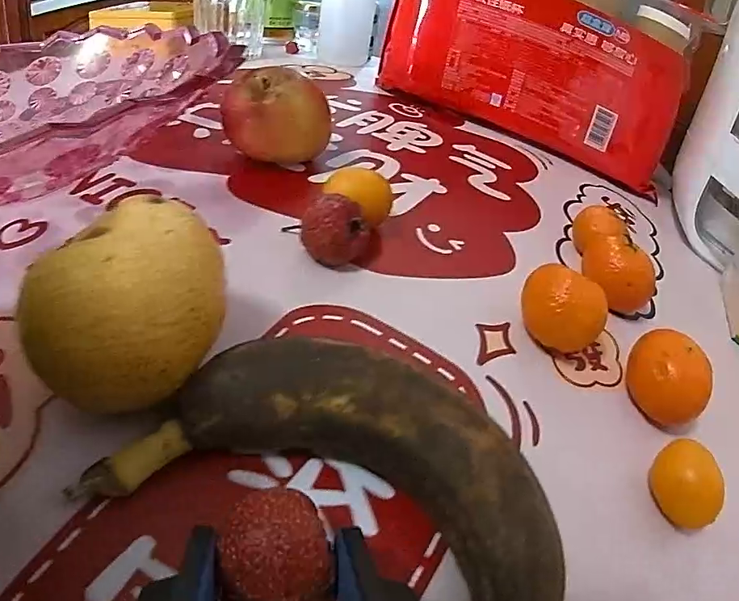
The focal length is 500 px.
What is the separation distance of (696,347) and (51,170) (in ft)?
0.990

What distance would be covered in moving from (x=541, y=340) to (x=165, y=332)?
0.158 meters

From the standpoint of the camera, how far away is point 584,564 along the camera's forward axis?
0.141 metres

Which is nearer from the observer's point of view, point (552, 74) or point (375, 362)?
point (375, 362)

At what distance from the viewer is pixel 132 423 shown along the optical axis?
14.3 cm

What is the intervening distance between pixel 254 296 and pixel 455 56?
344 mm

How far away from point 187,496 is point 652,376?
0.635 ft

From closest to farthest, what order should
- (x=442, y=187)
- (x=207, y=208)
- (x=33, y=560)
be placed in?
(x=33, y=560) → (x=207, y=208) → (x=442, y=187)

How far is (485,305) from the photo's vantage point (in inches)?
9.13

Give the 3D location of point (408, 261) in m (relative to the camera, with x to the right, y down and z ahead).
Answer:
(0.019, -0.020, 0.244)

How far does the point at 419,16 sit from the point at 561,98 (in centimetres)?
14.7

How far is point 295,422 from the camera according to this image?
0.134 metres

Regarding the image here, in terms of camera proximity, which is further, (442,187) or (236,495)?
(442,187)

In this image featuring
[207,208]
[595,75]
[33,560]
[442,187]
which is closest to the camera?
[33,560]

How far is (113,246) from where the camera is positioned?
4.82 inches

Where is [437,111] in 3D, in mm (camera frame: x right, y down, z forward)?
(71, -186, 458)

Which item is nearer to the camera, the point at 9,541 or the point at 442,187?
the point at 9,541

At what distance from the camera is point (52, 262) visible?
0.120 metres

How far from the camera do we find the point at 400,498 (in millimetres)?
146

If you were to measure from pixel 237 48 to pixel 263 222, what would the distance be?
0.123 m

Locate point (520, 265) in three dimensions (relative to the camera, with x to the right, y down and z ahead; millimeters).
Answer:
(85, -22, 269)

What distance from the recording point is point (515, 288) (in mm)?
249

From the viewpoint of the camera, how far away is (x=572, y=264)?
28.7cm
